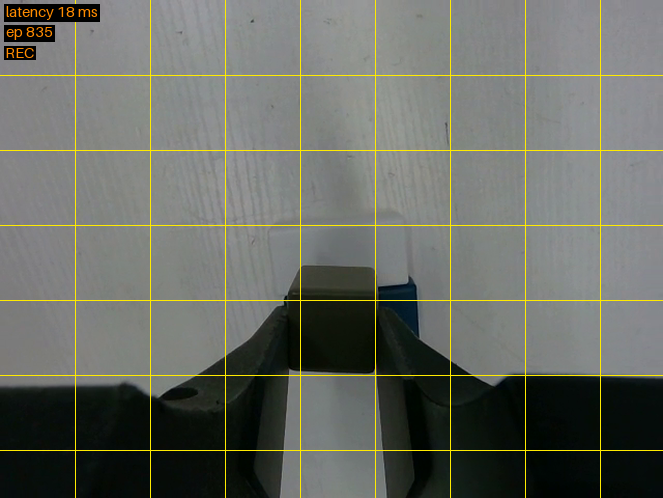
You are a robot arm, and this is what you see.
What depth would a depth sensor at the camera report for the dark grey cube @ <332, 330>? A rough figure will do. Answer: 13 centimetres
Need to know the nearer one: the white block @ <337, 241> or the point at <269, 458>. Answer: the point at <269, 458>
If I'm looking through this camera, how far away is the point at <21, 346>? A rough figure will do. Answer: 20 centimetres
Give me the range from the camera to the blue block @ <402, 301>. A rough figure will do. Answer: 18 centimetres
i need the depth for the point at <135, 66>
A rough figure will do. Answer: 17 centimetres
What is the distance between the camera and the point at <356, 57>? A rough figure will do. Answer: 17 centimetres
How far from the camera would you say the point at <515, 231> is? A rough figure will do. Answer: 19 centimetres
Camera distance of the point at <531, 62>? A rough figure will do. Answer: 17 centimetres
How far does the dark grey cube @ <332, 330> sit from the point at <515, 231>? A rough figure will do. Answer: 10 centimetres
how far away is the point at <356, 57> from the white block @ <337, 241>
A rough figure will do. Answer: 8 centimetres
